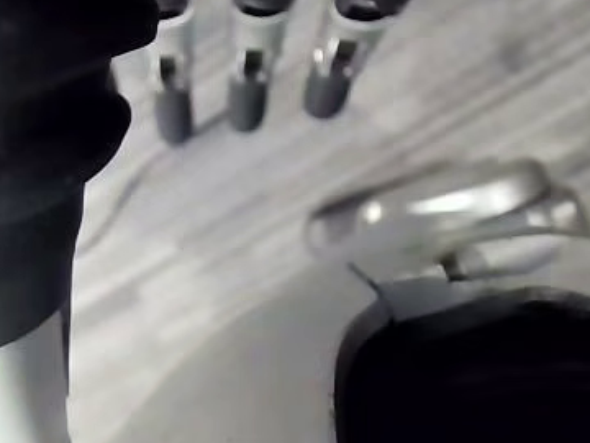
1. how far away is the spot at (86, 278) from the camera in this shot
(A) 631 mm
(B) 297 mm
A
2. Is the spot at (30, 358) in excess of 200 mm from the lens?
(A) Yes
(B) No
B
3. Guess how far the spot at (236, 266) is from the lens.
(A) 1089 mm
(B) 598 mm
B
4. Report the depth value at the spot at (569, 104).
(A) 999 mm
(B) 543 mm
B
